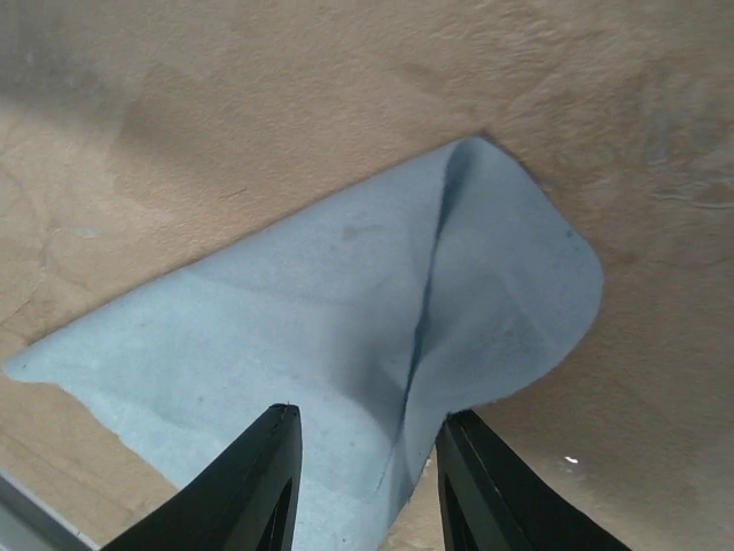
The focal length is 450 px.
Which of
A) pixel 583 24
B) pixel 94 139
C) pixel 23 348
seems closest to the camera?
pixel 583 24

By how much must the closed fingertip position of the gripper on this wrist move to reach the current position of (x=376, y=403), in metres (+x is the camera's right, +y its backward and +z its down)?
(0.002, -0.014, -0.002)

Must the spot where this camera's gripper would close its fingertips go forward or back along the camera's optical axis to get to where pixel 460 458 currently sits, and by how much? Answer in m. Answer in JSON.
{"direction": "back", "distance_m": 0.017}

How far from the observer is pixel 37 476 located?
0.17m

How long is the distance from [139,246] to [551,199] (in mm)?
108

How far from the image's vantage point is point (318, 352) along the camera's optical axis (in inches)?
4.40

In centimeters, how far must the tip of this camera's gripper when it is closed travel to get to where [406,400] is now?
1.4

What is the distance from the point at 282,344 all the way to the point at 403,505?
5.1 centimetres

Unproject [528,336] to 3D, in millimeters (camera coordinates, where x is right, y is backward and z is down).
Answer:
(34, -94, 13)

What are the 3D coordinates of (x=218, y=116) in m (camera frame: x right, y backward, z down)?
(-0.036, -0.109, -0.038)

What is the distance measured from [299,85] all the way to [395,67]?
0.074 ft

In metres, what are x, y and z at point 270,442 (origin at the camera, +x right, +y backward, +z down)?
(-0.016, -0.075, 0.028)

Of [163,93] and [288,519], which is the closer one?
[288,519]

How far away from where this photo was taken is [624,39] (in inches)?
3.13

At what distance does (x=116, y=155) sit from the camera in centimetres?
12.2

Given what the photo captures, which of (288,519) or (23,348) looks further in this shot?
(23,348)

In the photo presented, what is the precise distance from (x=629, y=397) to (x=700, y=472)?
0.066 ft

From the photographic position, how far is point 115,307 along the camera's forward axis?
13.3 centimetres

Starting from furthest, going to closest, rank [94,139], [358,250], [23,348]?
[23,348], [94,139], [358,250]

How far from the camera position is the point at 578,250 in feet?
0.29

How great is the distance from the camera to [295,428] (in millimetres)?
91

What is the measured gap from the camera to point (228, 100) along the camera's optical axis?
108mm

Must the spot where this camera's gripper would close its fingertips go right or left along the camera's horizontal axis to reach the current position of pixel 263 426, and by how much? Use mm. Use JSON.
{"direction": "left", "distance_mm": 19}

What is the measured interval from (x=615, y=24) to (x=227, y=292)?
102 mm

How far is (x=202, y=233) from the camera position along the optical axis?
118 mm

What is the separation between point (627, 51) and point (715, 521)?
3.73 inches

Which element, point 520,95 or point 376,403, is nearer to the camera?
point 520,95
